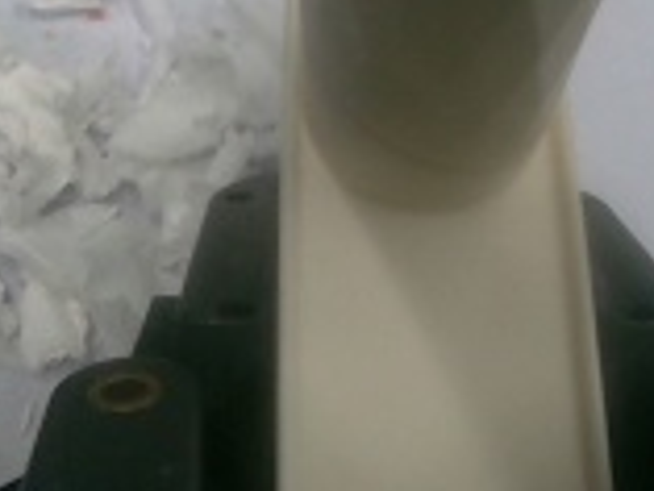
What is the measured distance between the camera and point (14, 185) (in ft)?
0.563

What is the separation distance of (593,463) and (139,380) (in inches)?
1.49

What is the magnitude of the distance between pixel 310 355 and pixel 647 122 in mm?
191

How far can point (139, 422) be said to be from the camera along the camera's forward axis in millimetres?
69

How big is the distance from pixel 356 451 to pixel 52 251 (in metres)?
0.108

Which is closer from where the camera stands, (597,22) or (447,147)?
(447,147)

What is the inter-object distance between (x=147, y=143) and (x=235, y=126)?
0.021m

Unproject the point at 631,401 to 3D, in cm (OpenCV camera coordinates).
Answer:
(2.7, 1.4, 8.0)

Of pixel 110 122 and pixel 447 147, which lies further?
pixel 110 122

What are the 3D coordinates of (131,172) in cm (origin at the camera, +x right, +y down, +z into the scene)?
(-4.0, -1.5, 18.3)

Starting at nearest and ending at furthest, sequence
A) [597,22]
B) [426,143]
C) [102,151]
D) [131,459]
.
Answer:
1. [131,459]
2. [426,143]
3. [102,151]
4. [597,22]

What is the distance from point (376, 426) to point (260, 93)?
0.459 feet

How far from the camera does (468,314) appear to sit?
83 mm

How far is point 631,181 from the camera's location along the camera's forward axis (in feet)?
0.758

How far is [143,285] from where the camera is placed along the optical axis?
0.173 meters

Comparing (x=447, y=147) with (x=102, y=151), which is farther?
(x=102, y=151)

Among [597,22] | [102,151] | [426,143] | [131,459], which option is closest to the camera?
[131,459]

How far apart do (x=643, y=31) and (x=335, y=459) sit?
223mm

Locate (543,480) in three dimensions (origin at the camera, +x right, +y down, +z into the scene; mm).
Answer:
(18, 19, 74)

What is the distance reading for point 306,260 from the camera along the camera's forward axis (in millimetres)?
85

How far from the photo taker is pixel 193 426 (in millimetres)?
69

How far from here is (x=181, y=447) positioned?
2.61 inches

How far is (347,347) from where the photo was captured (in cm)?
8.1
